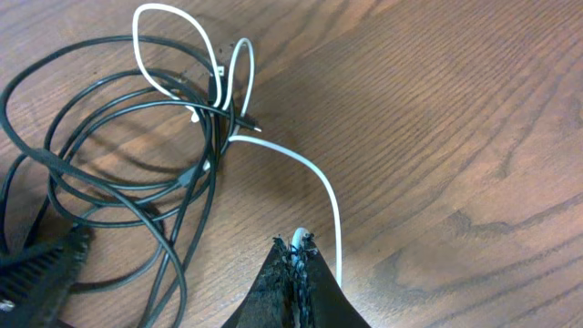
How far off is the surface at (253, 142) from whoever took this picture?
roughly 25.3 centimeters
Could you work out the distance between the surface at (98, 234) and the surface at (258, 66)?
roughly 20.0 centimeters
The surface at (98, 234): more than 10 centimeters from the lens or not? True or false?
true
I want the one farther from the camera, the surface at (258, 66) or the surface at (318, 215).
the surface at (258, 66)
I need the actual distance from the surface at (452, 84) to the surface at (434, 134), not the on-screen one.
roughly 4.8 centimeters
